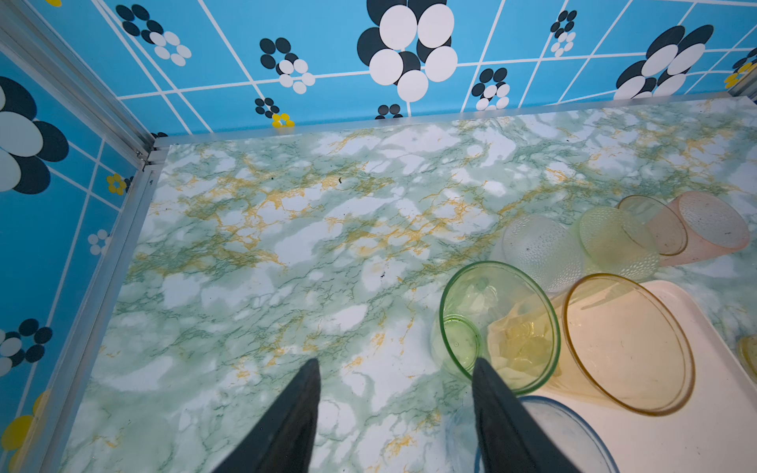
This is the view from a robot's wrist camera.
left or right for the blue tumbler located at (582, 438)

right

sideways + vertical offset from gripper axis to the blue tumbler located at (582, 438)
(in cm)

right by 11.5, down by 9.3

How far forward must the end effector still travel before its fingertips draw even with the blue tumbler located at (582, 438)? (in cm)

2.5

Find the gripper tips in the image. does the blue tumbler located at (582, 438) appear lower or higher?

lower

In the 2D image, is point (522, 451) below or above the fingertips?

below

